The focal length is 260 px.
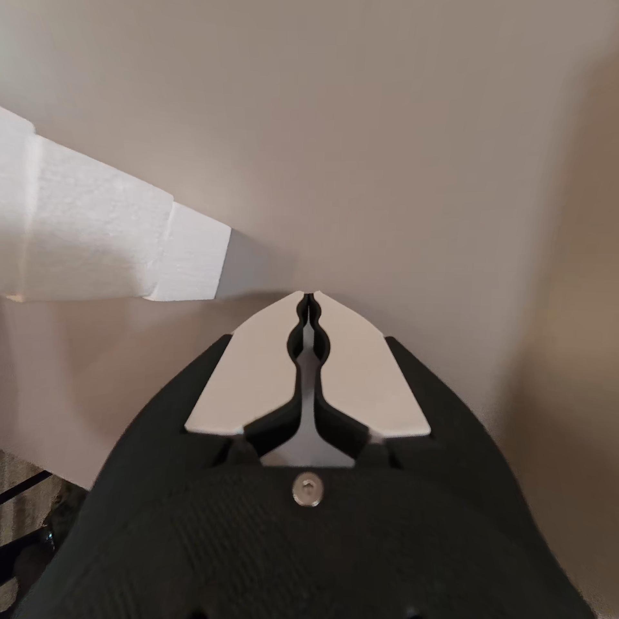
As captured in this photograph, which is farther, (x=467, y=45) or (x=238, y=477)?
(x=467, y=45)

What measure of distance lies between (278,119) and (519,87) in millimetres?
122

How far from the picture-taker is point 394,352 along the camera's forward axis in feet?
0.30

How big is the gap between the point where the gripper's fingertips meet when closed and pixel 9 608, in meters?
0.34

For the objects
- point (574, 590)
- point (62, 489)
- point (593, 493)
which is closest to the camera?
point (574, 590)

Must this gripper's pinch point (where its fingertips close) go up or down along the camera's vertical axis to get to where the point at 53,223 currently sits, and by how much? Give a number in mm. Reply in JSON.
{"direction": "up", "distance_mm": 19}

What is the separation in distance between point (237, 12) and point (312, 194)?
0.12 metres

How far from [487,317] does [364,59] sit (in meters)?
0.15

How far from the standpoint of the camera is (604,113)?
0.380ft

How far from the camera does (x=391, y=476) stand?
0.173 ft

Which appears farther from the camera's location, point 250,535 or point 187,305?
point 187,305

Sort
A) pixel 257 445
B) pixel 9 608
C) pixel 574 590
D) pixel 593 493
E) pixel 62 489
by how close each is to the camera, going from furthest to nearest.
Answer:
pixel 62 489
pixel 9 608
pixel 593 493
pixel 257 445
pixel 574 590

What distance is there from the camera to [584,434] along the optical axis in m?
0.13

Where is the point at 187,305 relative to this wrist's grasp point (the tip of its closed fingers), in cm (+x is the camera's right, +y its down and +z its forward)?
(-8.5, 0.4, 3.5)

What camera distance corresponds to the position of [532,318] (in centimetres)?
12.8

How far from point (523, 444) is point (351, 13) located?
0.804ft

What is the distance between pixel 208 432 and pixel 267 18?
21.9cm

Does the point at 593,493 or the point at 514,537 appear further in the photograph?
the point at 593,493

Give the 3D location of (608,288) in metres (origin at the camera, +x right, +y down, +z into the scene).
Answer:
(0.138, -0.010, 0.120)

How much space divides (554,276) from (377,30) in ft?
0.51

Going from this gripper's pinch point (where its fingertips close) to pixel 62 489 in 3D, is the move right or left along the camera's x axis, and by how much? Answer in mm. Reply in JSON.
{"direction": "left", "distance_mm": 310}

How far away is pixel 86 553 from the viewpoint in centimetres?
4.5

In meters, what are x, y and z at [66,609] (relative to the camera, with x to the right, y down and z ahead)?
(-0.035, 0.043, 0.037)

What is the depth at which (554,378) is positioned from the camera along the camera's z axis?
0.418 ft

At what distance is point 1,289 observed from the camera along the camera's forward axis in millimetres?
75

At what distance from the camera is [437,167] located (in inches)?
5.31

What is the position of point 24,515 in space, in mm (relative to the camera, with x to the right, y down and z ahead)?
(-1484, 1075, 1353)
